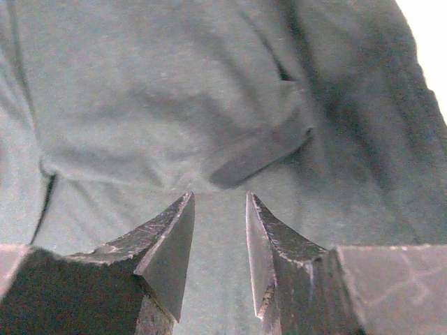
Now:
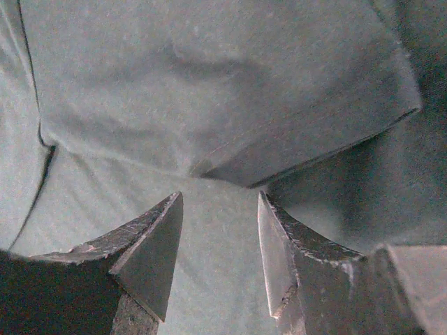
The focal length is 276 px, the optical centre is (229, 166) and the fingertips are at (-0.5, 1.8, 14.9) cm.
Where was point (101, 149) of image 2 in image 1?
[96, 175]
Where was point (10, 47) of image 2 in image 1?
[13, 95]
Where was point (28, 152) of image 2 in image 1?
[30, 182]
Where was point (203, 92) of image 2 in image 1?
[172, 124]
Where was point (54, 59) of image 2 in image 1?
[51, 103]
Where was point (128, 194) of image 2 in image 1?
[122, 211]
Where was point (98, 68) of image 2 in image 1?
[88, 108]
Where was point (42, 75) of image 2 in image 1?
[42, 116]
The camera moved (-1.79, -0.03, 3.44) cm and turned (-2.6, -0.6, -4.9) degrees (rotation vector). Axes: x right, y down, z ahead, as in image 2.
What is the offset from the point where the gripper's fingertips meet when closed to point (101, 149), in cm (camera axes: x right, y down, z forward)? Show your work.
Same point in image 1: (96, 175)
Lens distortion: small
With the camera's turn undone = (96, 175) rotated by (2.6, 0.6, 4.9) degrees = (100, 151)
Disparity in y = 151 - 149 = 2 px, too small to triangulate
Estimated depth ≈ 19.3 cm
Right of the camera = (x - centre x) * depth / focal length = (101 - 229) * 19.3 / 276 = -9.0 cm
Down from the camera = (y - centre y) * depth / focal length = (149 - 166) * 19.3 / 276 = -1.2 cm
Offset = (right, down, depth) - fingertips = (-9.0, -1.2, 19.3) - (-0.5, 1.8, 14.9) = (-8.5, -3.0, 4.4) cm
Is that point where the fingertips would close? no
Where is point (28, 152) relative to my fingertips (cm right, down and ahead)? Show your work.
Same point in image 1: (30, 182)
Lens distortion: small
With the camera's turn undone = (30, 182) rotated by (2.6, 0.6, 4.9) degrees = (34, 153)
Disparity in x = 34 - 28 = 6 px, too small to triangulate
Estimated depth ≈ 24.6 cm
Right of the camera ≈ -18.2 cm
Down from the camera ≈ -1.2 cm
Offset = (right, down, depth) - fingertips = (-18.2, -1.2, 24.6) - (-0.5, 1.8, 14.9) = (-17.7, -3.0, 9.7) cm
Is that point where the fingertips would close? no
